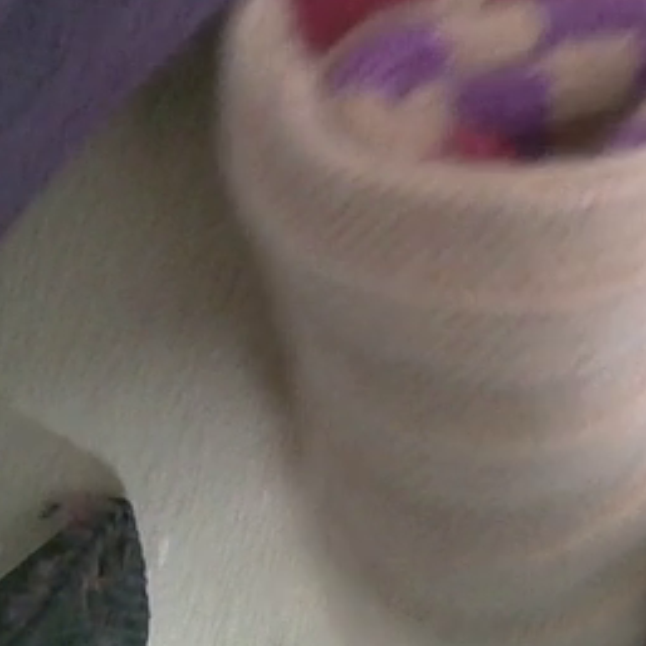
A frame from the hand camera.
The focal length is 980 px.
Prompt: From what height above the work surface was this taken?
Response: ~0.079 meters

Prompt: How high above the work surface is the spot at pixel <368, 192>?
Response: ~0.021 meters

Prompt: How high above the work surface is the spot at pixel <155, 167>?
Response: ~0.000 meters

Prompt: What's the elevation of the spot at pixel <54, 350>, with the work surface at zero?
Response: ~0.000 meters

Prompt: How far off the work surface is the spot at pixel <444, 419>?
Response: ~0.025 meters

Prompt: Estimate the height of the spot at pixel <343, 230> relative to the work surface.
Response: ~0.019 meters

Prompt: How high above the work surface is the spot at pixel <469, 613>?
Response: ~0.024 meters

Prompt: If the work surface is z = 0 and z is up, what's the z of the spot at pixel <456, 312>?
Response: ~0.026 meters

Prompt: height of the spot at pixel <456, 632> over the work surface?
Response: ~0.023 meters

